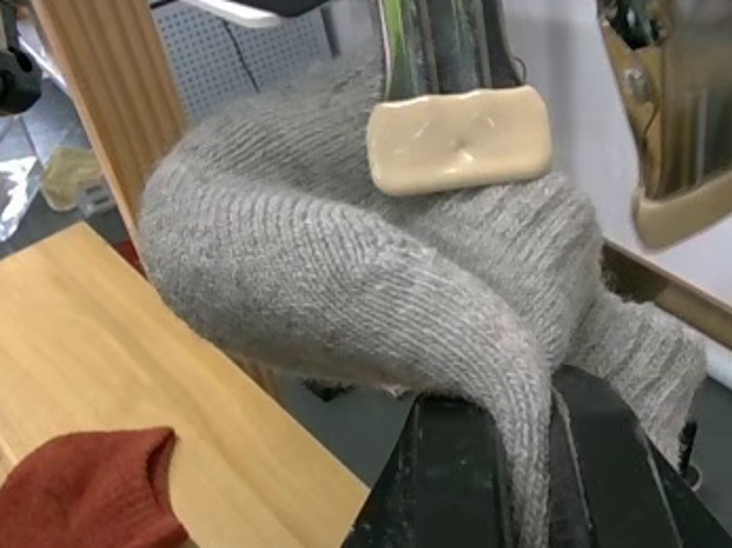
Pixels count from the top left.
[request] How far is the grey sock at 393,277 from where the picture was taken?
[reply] 8.7cm
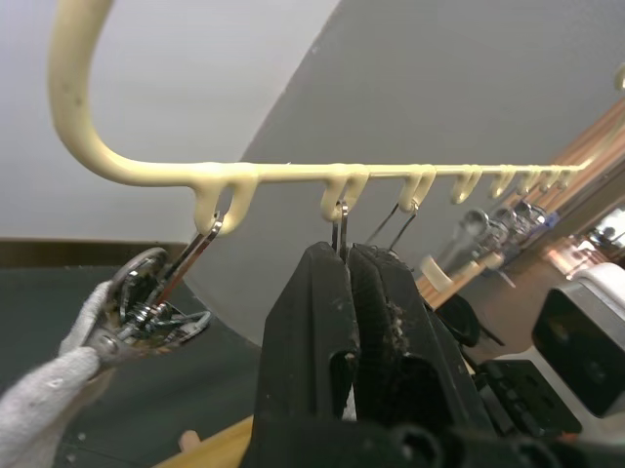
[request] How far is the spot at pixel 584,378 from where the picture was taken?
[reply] 16.3cm
